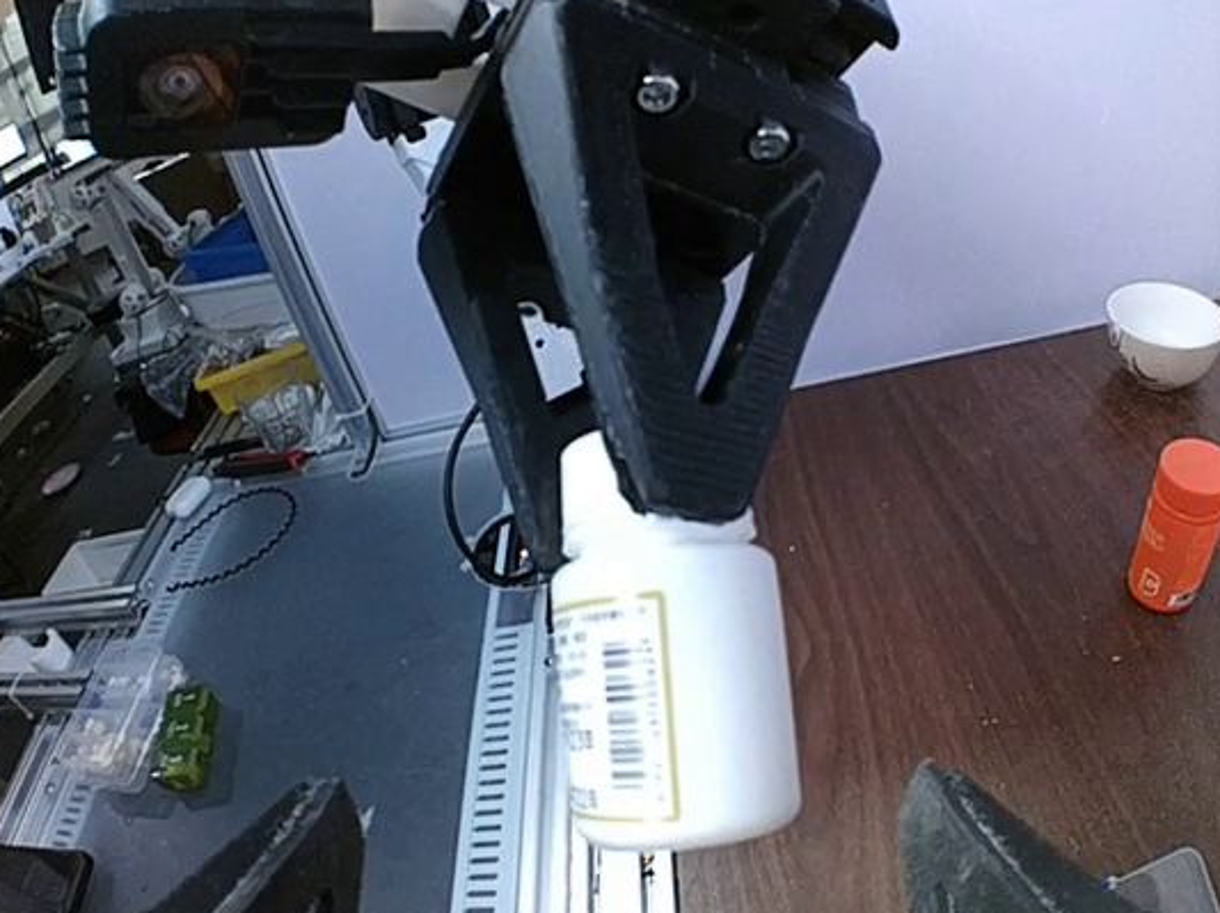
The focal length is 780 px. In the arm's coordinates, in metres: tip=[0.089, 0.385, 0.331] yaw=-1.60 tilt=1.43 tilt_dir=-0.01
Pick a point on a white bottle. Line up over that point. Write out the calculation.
White bottle: at (664, 605)
Spot straight below the gripper: (630, 826)
Error right in the image ≈ 0.009 m
Error up in the image ≈ 0.017 m
Image right, in the arm's axes = (cos(yaw), sin(yaw)) = (cos(-1.60), sin(-1.60)) = (-0.029, -1.000)
Image up, in the arm's axes = (-sin(yaw), cos(yaw)) = (1.000, -0.029)
Move = error right * image right + error up * image up = 0.009 * (-0.029, -1.000) + 0.017 * (1.000, -0.029) = (0.017, -0.009) m
New position = tip + move = (0.089, 0.385) + (0.017, -0.009) = (0.106, 0.376) m
Length of the move = sqrt(0.017^2 + (-0.009)^2) = 0.019 m
Lined up to begin with (within 0.02 m)? 0.019 < 0.02, so yes
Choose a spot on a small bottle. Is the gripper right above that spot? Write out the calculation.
Small bottle: at (1193, 490)
Spot straight below the gripper: (630, 826)
Error right in the image ≈ 0.292 m
Error up in the image ≈ 0.230 m
Image right, in the arm's axes = (cos(yaw), sin(yaw)) = (cos(-1.60), sin(-1.60)) = (-0.029, -1.000)
Image up, in the arm's axes = (-sin(yaw), cos(yaw)) = (1.000, -0.029)
Move = error right * image right + error up * image up = 0.292 * (-0.029, -1.000) + 0.230 * (1.000, -0.029) = (0.222, -0.299) m
New position = tip + move = (0.089, 0.385) + (0.222, -0.299) = (0.311, 0.086) m
Length of the move = sqrt(0.222^2 + (-0.299)^2) = 0.372 m
Lined up (within 0.02 m)? 0.372 >= 0.02, so no
